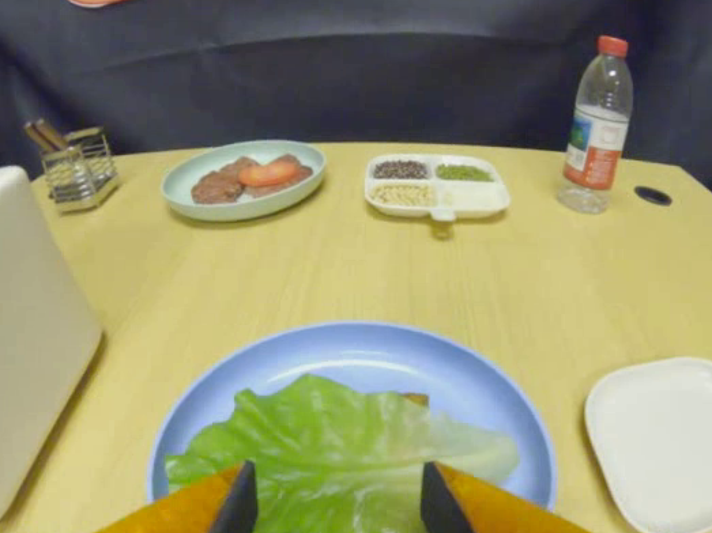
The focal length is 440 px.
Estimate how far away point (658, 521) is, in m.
0.158
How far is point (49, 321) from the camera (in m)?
0.234
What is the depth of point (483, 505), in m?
0.108
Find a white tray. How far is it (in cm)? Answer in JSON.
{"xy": [467, 200], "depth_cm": 45.8}
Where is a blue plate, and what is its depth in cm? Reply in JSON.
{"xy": [381, 356], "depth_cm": 27.2}
